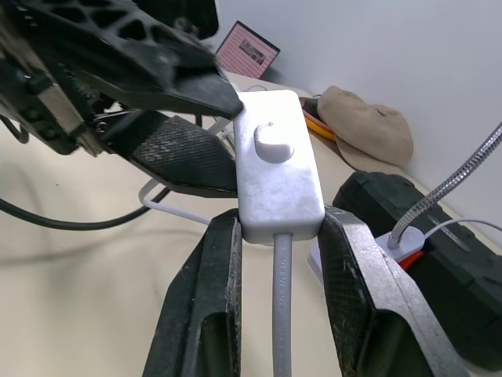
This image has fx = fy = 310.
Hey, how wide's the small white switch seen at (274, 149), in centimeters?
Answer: 1.1 cm
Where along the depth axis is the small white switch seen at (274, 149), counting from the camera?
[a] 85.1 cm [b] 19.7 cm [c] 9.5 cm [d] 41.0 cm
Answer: [c]
